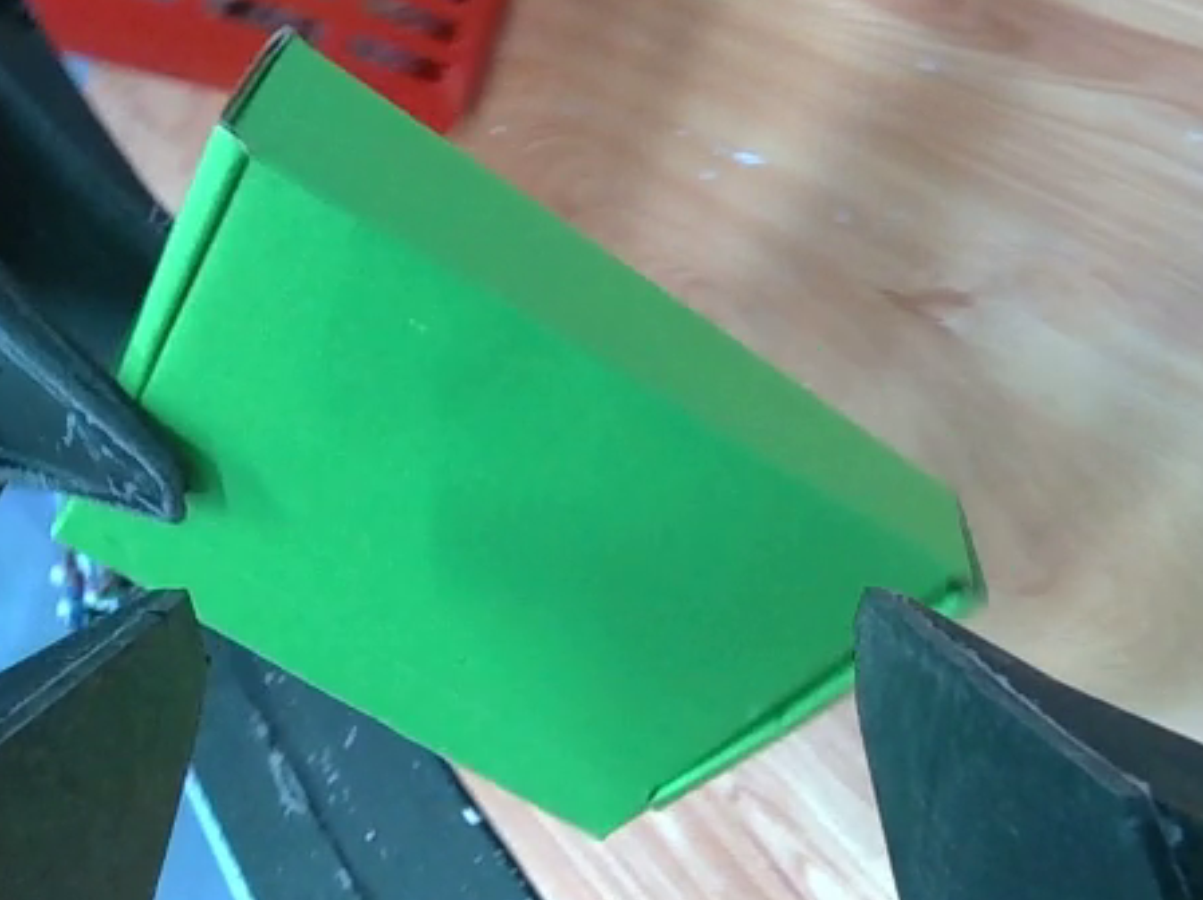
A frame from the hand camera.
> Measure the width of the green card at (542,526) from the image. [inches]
5.0 in
